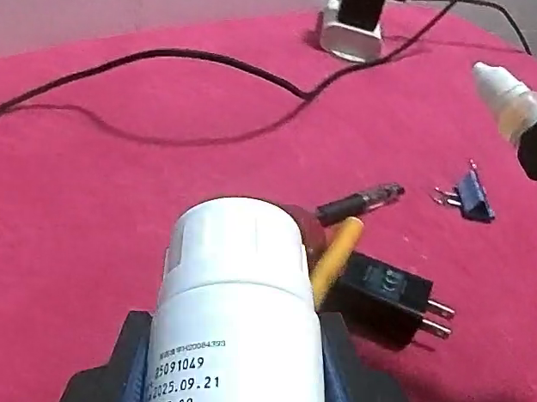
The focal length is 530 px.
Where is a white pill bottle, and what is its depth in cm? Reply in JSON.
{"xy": [235, 353], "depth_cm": 8.9}
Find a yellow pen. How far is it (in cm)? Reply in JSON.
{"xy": [337, 263], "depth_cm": 23.5}
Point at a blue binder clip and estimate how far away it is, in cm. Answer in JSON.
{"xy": [468, 190], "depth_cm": 31.9}
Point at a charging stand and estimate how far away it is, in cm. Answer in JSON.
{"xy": [354, 20], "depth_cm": 45.3}
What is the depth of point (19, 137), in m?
0.31
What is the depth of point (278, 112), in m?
0.38
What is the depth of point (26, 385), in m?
0.19
